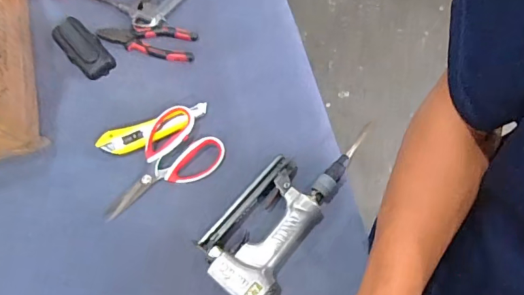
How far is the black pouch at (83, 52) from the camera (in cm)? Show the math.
Edges: (57, 23), (108, 74)
True size across the line of sight ≈ 11.1 cm
Size in the image = √((108 - 57)² + (74 - 23)²) = 72 px
Focal length ≈ 420 px
Depth = focal length · true size / size in the image = 420 · 11.1 / 72 = 64.8 cm
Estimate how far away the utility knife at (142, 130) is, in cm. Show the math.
Edges: (95, 147), (205, 114)
True size across the line of sight ≈ 17.1 cm
Size in the image = √((205 - 95)² + (147 - 114)²) = 115 px
Depth = focal length · true size / size in the image = 420 · 17.1 / 115 = 62.5 cm
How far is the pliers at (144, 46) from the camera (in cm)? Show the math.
Edges: (97, 35), (192, 53)
True size across the line of sight ≈ 15.5 cm
Size in the image = √((192 - 97)² + (53 - 35)²) = 97 px
Depth = focal length · true size / size in the image = 420 · 15.5 / 97 = 67.1 cm
